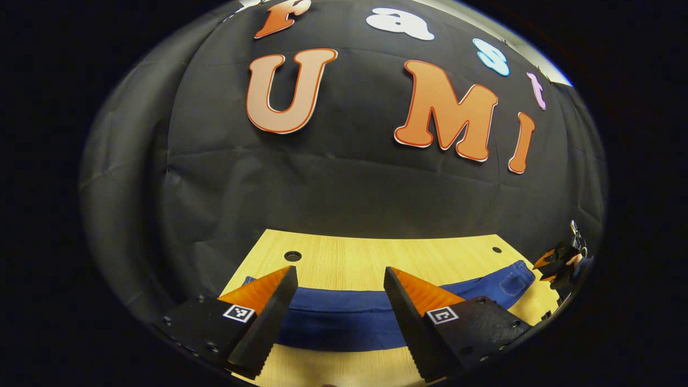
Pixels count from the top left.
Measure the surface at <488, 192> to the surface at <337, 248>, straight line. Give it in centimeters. ~68.5 cm
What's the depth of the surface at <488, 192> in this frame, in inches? ~22.7 in
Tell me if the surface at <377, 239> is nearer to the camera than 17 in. No
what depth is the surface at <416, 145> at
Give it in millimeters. ~477 mm
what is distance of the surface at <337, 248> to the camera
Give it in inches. ~23.8 in
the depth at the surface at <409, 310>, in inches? ~3.0 in
